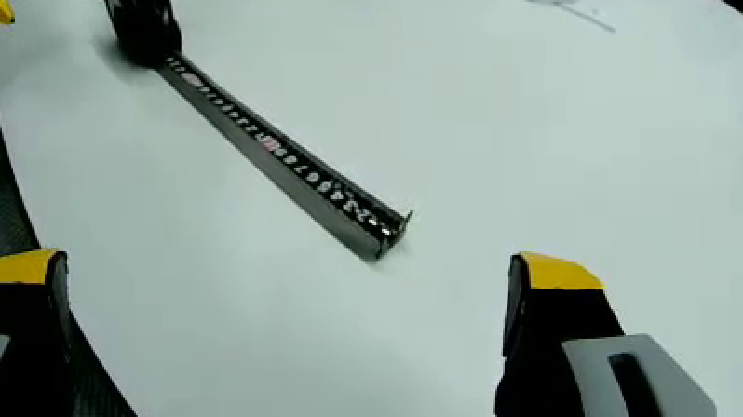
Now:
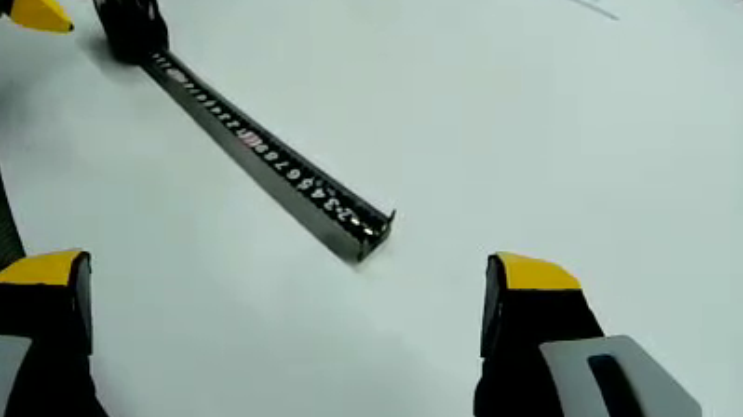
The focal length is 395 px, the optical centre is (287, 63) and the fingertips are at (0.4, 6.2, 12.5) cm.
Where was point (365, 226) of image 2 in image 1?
[383, 227]
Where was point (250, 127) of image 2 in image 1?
[268, 131]
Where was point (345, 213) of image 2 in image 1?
[363, 214]
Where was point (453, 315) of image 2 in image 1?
[468, 316]
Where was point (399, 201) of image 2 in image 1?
[413, 203]
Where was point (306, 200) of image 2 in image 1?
[326, 201]
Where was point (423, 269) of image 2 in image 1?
[439, 268]
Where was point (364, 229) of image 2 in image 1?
[381, 229]
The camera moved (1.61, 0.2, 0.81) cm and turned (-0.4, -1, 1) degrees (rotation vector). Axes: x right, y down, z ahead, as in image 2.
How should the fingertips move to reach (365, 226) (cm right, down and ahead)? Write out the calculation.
Same point in image 1: (383, 227)
Lens distortion: too large to triangulate
Estimated depth ~ 18.0 cm
Right of the camera ~ 3.8 cm
Down from the camera ~ 8.0 cm
From the fingertips = (right, down, depth) - fingertips = (3.8, 8.0, 18.0) - (0.4, 6.2, 12.5) = (3.4, 1.8, 5.5) cm
If I closed now, would that point be between the fingertips? no
